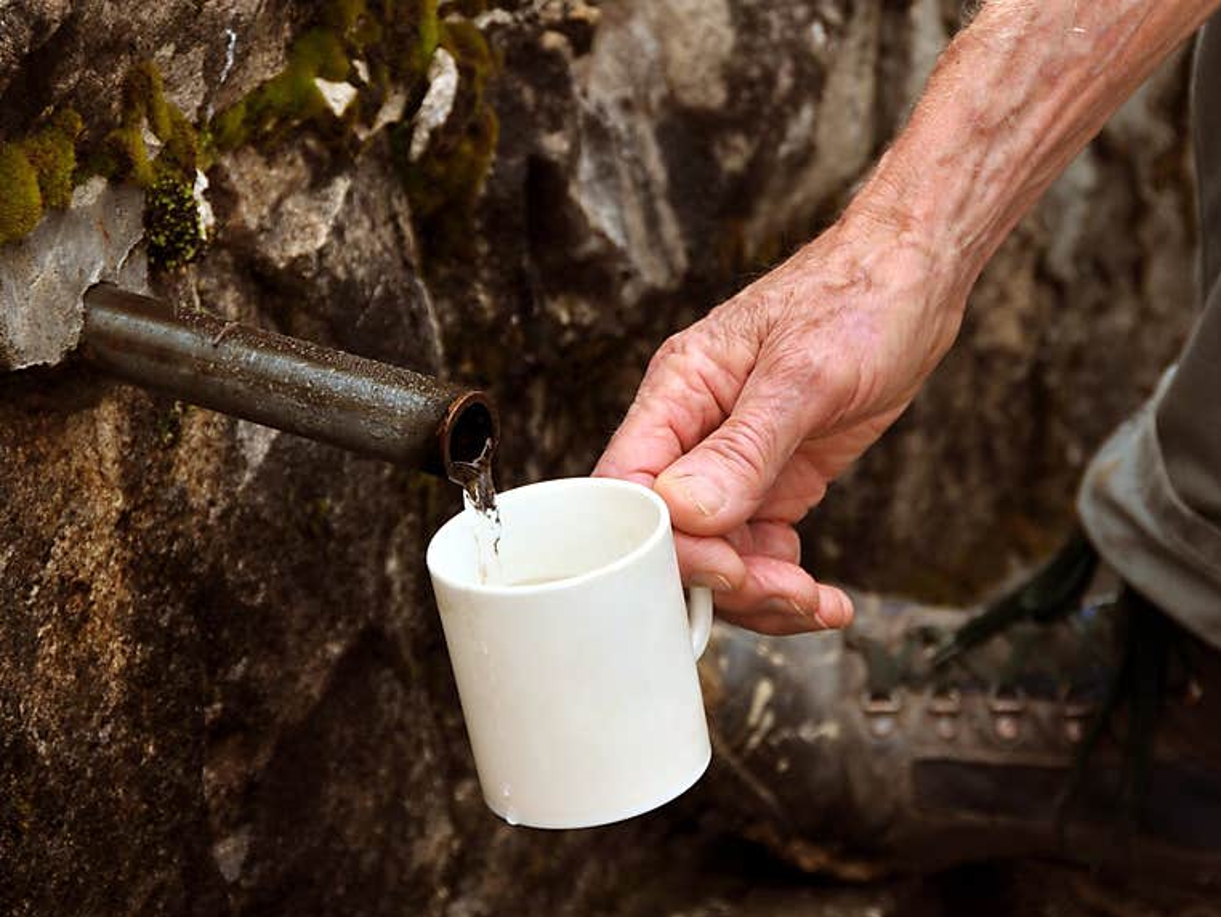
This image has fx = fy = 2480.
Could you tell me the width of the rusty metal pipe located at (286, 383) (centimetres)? Roughly 2.9 cm.
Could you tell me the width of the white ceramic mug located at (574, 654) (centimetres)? Roughly 8.4 cm.
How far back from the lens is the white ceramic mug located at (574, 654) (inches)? Its depth is about 31.2 in.
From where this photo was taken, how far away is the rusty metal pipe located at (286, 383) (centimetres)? It's roughly 82.7 cm from the lens.
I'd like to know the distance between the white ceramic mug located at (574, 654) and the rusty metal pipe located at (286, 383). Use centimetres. Best guess: 13.6 cm.
